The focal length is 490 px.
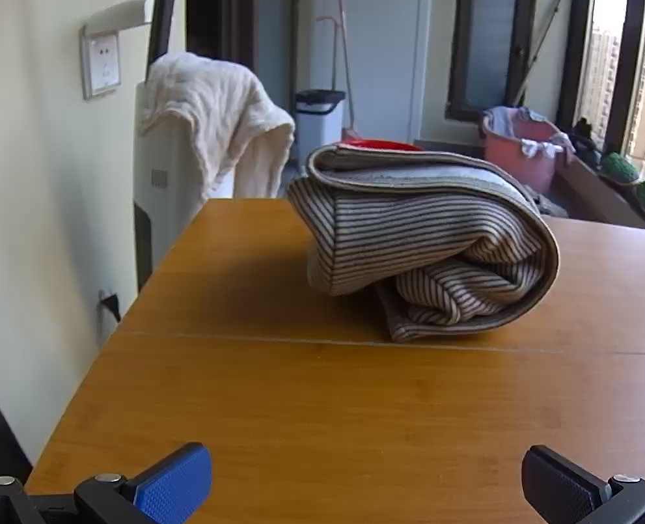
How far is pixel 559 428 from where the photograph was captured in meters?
0.253

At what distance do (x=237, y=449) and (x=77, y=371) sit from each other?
1.832ft

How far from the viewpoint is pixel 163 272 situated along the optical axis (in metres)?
0.416

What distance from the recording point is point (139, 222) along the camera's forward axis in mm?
656

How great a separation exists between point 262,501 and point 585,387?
22.0cm

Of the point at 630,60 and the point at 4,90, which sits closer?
the point at 4,90

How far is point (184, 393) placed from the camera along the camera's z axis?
0.930 feet

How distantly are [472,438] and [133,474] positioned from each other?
0.617ft

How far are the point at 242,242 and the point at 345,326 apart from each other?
166mm

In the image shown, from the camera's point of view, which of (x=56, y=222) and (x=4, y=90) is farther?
(x=56, y=222)

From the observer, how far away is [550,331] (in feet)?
1.118

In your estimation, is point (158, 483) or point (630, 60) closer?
point (158, 483)

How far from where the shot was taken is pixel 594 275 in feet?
1.395

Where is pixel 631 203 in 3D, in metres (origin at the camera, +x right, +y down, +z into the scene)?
(1.155, -0.261, 1.575)

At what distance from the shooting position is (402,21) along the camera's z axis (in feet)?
7.775

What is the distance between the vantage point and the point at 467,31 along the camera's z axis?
2384mm

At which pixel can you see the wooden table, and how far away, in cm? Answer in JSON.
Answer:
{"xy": [363, 409], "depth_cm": 27.2}

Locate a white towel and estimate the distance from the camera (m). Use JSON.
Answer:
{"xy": [213, 116], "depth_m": 0.553}

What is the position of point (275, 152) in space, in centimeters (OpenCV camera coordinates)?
(-6.7, -15.6, 68.2)

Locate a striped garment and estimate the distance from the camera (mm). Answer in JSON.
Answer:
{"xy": [428, 247], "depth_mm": 295}
